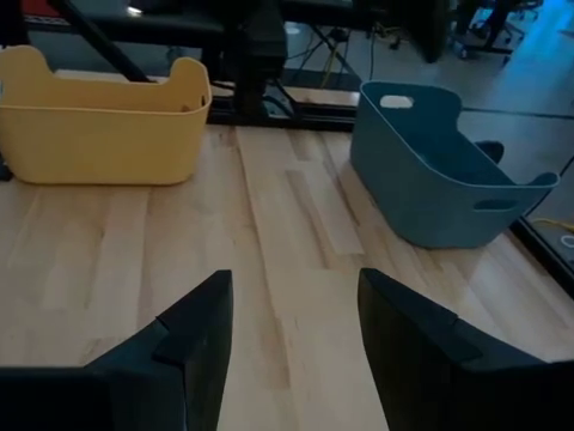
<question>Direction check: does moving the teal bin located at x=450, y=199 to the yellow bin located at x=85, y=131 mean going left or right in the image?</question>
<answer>left</answer>
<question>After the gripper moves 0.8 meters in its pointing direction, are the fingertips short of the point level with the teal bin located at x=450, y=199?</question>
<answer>nope</answer>
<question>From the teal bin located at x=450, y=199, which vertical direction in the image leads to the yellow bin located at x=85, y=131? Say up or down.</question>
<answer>up</answer>
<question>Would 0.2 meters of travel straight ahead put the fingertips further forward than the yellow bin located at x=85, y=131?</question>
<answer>nope</answer>
